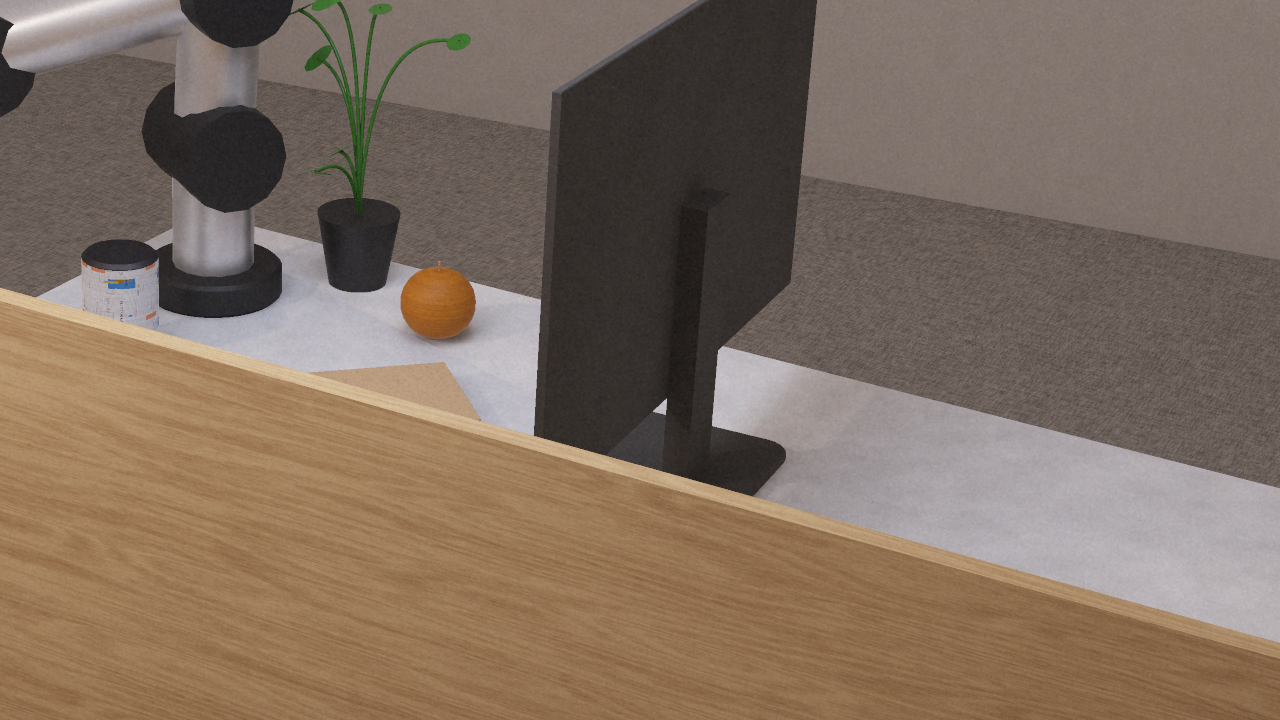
Q1. What distance separates the monitor at (671, 233) from the camera?
A1. 7.8ft.

Q2. Depth to the point at (1144, 44), please.
A2. 17.6ft.

Q3. Tell me if the point at (401, 438) is farther away than the point at (681, 78). True or false?
A3. False.

Q4. What's the z-distance of the point at (775, 328) from the camera?
A4. 16.2ft.

Q5. From where this photo was taken, how far away is the point at (656, 451)?
A5. 8.3ft.

Q6. the depth at the point at (1102, 433)?
A6. 15.2ft.

Q7. Estimate depth: the point at (438, 333).
A7. 9.0ft.

Q8. How much distance lies between the monitor at (671, 233) and the point at (656, 451), point to point?
A8. 0.9ft.

